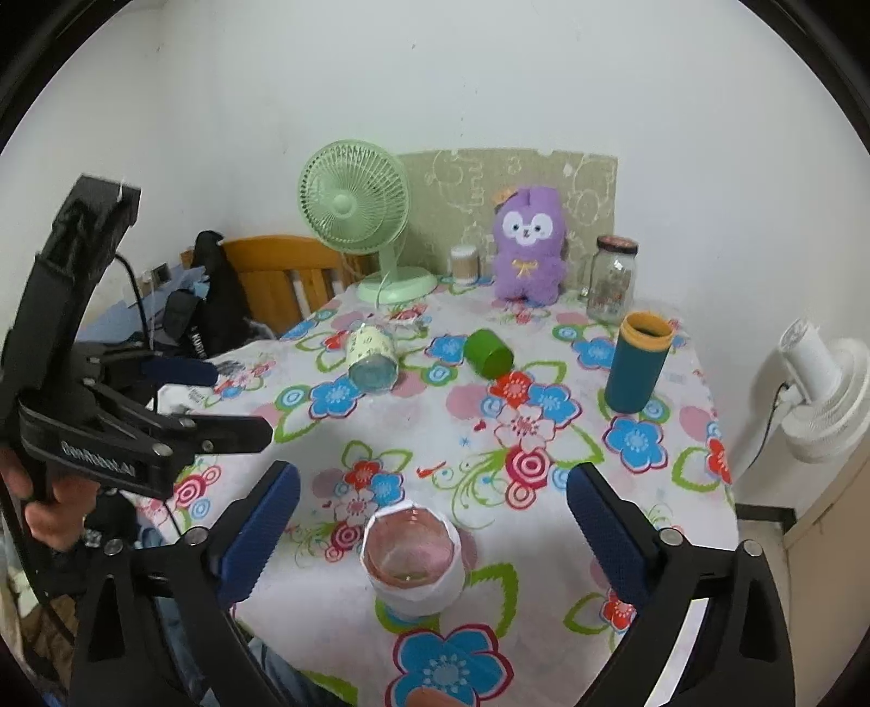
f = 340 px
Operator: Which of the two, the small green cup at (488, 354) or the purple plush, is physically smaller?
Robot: the small green cup
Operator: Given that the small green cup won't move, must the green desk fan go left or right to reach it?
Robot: right
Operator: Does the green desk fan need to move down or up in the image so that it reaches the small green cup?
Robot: down
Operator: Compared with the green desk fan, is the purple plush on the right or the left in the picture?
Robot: right
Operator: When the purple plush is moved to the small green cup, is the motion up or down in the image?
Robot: down
